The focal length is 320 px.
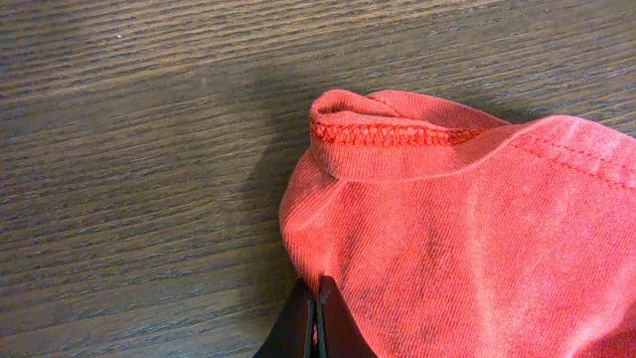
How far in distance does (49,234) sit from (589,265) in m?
0.181

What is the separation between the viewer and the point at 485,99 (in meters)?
0.113

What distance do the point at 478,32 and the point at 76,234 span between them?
154 mm

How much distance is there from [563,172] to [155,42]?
147mm

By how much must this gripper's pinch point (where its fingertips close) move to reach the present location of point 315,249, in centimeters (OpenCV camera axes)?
(0.0, -1.2, 0.6)

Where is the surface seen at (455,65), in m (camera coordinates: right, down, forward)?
(0.048, -0.040, 0.113)

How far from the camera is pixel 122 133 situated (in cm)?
10.8

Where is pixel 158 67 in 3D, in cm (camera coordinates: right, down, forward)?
(-5.5, -3.9, 11.0)

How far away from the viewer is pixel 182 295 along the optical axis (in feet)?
0.346

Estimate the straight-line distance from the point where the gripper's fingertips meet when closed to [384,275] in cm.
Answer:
2.3

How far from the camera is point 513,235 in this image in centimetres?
10.7

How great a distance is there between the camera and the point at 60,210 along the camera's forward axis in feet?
0.348

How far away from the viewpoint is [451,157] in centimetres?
10.6

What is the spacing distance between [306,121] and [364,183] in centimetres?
2.9

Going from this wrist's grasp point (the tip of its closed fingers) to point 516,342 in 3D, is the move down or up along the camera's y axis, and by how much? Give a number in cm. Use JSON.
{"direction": "down", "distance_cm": 2.0}

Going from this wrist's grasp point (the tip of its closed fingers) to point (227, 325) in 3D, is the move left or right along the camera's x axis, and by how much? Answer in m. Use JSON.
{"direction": "left", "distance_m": 0.029}

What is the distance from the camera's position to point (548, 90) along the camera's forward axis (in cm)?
11.3

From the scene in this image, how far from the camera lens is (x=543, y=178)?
0.356ft

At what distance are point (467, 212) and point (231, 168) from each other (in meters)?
0.080

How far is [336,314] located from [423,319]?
0.047 metres

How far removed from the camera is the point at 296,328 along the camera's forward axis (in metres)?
0.064

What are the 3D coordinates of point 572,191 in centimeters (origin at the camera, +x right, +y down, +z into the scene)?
(8.6, 0.4, 10.9)
